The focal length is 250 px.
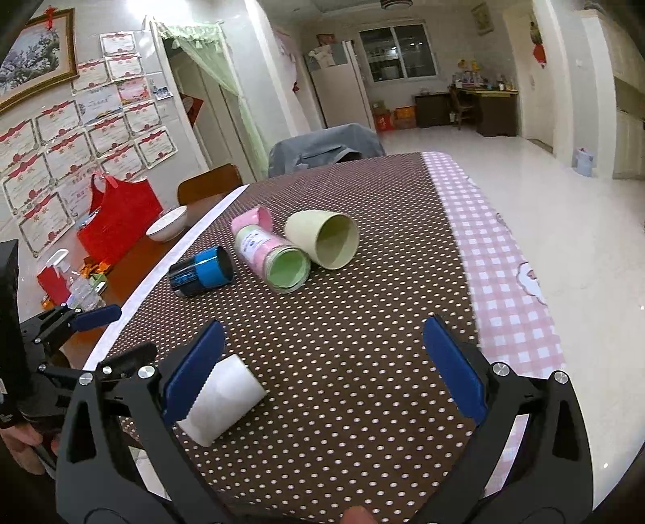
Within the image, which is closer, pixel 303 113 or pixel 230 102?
pixel 230 102

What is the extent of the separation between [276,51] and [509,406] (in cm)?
286.7

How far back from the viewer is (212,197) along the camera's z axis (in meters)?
0.936

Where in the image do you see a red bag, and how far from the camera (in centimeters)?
(117,218), 75.9 centimeters

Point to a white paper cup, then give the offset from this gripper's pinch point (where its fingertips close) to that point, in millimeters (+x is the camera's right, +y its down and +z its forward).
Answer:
(224, 401), offset (-93, 104, 57)

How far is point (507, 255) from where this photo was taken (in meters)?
0.273

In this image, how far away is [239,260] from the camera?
1.509 ft

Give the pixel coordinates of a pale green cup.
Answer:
[325,238]

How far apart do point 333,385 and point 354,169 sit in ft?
1.956

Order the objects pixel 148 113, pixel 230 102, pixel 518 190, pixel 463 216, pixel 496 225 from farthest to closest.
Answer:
pixel 230 102, pixel 518 190, pixel 148 113, pixel 463 216, pixel 496 225

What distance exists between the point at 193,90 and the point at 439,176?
8.190 feet

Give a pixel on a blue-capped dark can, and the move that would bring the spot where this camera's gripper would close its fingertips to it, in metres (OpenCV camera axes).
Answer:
[200,272], offset (-0.199, 0.001, 0.235)

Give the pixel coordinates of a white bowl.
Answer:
[167, 224]

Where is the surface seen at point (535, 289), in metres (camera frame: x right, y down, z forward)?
(0.253, 0.048, 0.215)

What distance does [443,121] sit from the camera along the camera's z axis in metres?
3.708

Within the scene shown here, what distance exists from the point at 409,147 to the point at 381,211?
3.101 meters

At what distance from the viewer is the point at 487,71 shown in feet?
9.210

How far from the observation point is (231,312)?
1.123ft

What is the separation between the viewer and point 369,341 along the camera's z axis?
248mm

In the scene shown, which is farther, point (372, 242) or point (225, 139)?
point (225, 139)

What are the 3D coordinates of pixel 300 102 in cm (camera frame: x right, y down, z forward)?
(-26.7, -171.4, 255.4)

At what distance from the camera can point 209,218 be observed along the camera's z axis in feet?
2.321

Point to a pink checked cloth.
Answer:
[496, 258]
